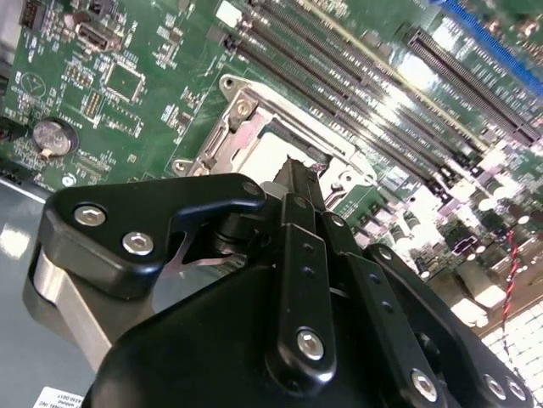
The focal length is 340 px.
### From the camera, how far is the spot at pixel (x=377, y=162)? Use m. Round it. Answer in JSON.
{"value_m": 0.19}

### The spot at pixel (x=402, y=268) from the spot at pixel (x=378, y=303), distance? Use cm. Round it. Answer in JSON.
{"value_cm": 4}

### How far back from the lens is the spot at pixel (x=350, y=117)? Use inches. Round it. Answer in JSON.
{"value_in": 7}

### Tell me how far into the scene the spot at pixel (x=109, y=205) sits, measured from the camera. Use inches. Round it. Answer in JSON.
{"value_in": 3}

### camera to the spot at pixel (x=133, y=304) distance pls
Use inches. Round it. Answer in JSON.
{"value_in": 3}

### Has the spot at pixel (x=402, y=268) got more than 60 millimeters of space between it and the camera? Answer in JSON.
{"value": true}

